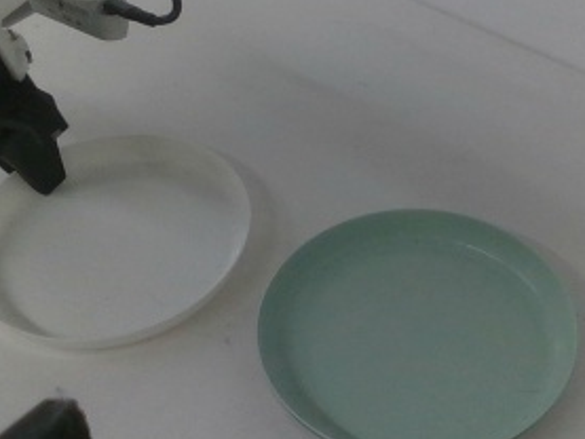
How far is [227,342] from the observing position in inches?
22.94

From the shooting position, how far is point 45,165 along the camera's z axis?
655mm

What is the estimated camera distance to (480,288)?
0.59 metres

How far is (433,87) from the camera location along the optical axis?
734 mm

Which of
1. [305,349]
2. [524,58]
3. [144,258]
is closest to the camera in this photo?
[305,349]

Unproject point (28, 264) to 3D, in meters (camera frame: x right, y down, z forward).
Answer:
(-0.173, 0.030, 0.636)

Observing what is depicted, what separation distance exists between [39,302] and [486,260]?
0.939ft

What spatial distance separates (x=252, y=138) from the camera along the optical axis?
2.310ft

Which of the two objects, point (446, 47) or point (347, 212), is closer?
point (347, 212)

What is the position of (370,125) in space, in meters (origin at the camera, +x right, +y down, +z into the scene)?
(0.058, -0.070, 0.708)

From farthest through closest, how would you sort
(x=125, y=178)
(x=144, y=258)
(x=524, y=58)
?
(x=524, y=58)
(x=125, y=178)
(x=144, y=258)

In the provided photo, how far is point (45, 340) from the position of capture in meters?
0.58

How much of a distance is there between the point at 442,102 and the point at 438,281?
0.585ft

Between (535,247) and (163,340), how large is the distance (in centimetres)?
24.6

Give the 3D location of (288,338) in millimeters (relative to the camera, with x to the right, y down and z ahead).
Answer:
(-2, 72, 574)

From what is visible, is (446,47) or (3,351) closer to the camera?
(3,351)

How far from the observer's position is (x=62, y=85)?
76.1cm

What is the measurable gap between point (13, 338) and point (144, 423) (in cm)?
10.7

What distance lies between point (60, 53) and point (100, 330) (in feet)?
0.95

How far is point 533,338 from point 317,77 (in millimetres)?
288

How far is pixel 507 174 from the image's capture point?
0.67 meters

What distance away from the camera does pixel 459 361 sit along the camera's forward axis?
55.8 cm

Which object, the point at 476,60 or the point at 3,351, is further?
the point at 476,60
